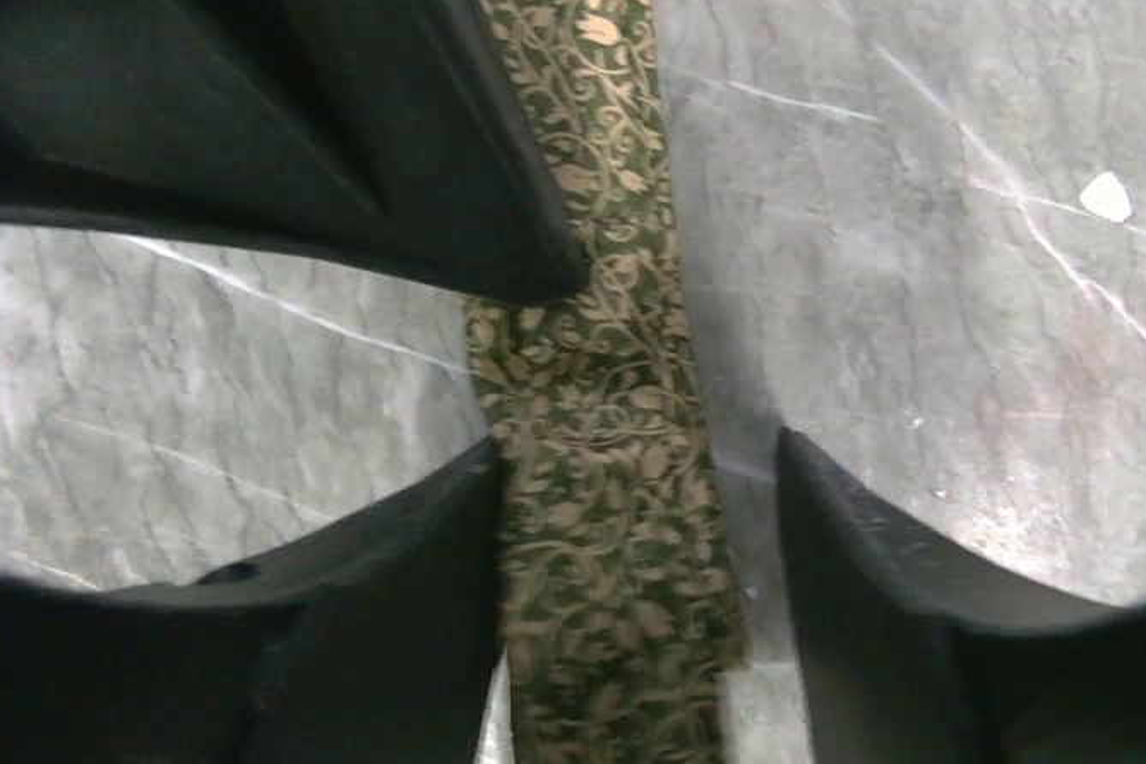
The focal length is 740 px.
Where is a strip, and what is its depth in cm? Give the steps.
Pixel: (596, 439)
Opposite edges: (471, 366), (689, 341)
Span in the image = √((689 − 471)² + (366 − 341)²) = 219 px
Real span ≈ 4.3 cm
Depth = focal length × real span / span in the image = 740 × 4.3 / 219 = 14.5 cm
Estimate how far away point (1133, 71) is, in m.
0.150
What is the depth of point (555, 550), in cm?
13.2
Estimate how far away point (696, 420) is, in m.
0.144
